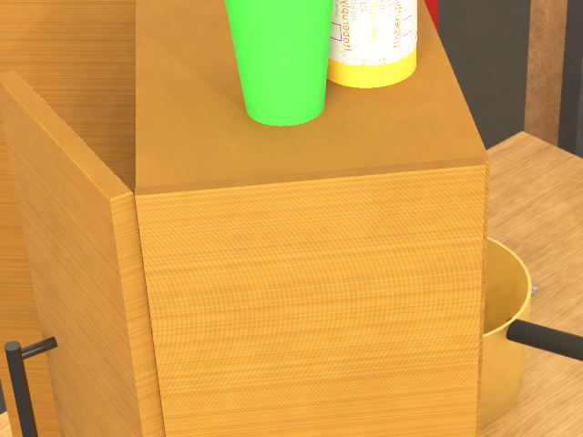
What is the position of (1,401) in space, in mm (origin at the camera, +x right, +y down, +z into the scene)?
(-494, 311, 2371)

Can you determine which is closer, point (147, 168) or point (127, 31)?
point (147, 168)

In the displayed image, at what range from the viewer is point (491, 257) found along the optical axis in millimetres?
1443

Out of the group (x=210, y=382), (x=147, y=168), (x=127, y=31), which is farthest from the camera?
(x=127, y=31)

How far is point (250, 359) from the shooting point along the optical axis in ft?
2.686

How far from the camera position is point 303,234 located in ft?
2.537

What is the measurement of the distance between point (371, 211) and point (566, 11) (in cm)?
169.3

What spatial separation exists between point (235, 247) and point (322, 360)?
0.099m

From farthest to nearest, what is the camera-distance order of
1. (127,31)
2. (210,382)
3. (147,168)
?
(127,31) → (210,382) → (147,168)

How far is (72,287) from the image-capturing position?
875 millimetres

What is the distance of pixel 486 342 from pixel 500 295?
0.153m

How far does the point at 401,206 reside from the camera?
76.9 centimetres

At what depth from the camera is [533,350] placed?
4.795 feet

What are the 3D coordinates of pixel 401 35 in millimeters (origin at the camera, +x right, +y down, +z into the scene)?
(65, -109, 827)

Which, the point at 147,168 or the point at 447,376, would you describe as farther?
the point at 447,376

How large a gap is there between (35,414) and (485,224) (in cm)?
67.5

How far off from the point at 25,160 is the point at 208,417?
0.654 ft

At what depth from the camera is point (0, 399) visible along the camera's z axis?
237.5 centimetres

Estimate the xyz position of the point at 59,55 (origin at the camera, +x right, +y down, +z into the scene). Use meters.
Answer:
(-0.185, -0.130, 1.109)

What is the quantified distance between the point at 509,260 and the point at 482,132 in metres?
1.653

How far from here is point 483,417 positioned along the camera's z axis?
1364 mm

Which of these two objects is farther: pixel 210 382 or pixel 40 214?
pixel 40 214

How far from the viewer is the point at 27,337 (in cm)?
127.8
